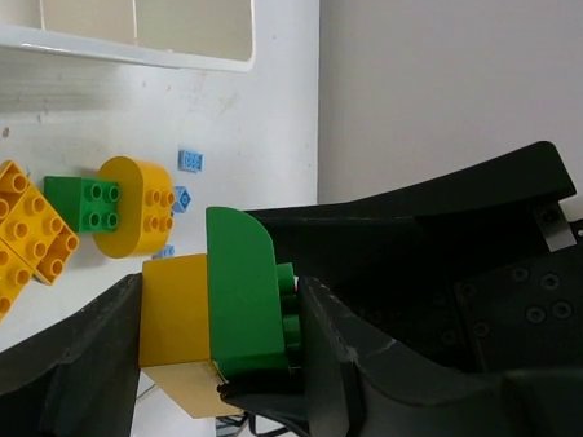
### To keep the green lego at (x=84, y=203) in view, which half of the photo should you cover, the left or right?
Right.

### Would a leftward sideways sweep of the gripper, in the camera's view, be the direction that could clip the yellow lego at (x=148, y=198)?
Yes.

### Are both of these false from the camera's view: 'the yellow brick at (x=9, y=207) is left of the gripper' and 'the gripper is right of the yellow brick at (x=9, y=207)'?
No.

